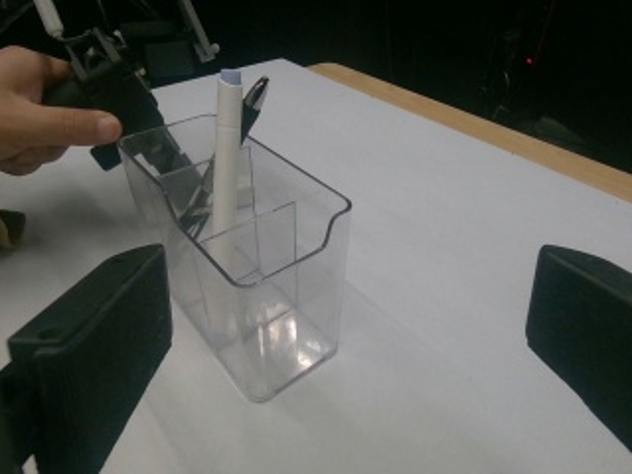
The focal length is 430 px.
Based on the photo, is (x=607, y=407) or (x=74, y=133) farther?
(x=74, y=133)

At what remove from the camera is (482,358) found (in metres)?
0.247

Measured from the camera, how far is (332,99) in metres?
0.549

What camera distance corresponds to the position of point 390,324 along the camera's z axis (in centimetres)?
26.4

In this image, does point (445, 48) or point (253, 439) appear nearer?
point (253, 439)

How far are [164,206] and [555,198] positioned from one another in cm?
33.4

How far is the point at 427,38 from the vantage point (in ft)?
5.016

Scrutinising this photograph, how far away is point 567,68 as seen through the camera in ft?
5.909

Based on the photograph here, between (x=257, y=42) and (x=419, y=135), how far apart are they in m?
0.784

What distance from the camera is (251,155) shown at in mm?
237

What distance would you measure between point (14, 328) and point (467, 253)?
303 millimetres

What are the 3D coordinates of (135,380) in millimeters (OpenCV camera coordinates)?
(-32, 26, 76)

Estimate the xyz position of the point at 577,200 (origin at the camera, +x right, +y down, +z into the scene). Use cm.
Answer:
(22.7, -3.2, 37.7)

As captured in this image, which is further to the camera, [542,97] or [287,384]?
[542,97]

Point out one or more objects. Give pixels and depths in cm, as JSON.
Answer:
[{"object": "white pen", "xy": [226, 149], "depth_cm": 21.6}, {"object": "dark pen", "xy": [253, 93], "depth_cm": 21.7}]

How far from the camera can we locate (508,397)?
8.99 inches

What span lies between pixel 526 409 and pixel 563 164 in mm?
327

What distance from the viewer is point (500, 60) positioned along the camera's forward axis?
1.784m
